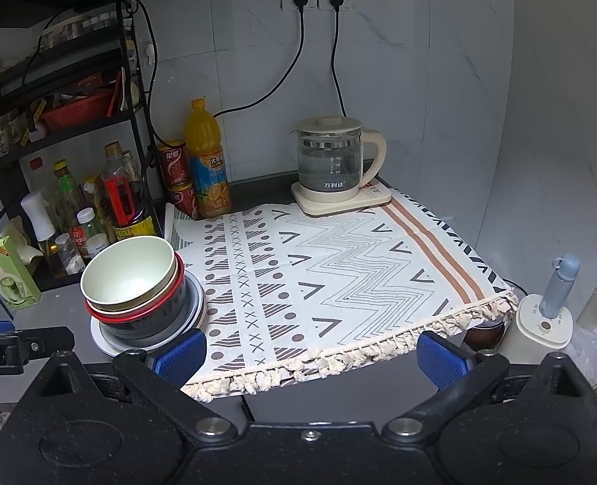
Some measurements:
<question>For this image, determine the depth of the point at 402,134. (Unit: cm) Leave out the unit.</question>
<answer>89</answer>
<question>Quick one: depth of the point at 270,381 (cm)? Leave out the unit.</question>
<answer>41</answer>
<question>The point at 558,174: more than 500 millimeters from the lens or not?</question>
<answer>Yes</answer>
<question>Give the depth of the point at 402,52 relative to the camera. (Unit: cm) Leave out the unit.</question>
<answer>75</answer>
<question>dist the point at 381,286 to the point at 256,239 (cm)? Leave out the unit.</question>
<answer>28</answer>
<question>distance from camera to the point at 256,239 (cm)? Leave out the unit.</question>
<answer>68</answer>
